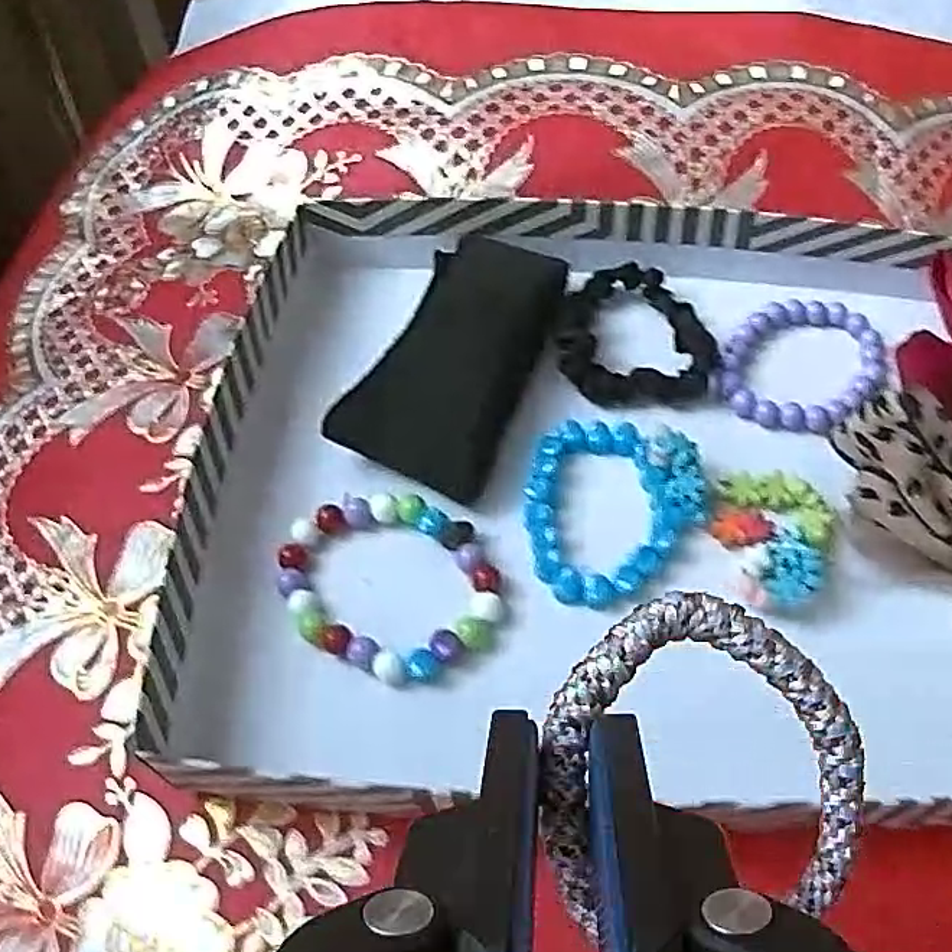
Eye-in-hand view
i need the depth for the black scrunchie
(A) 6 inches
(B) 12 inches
B
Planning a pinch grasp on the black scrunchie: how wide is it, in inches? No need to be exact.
2 inches
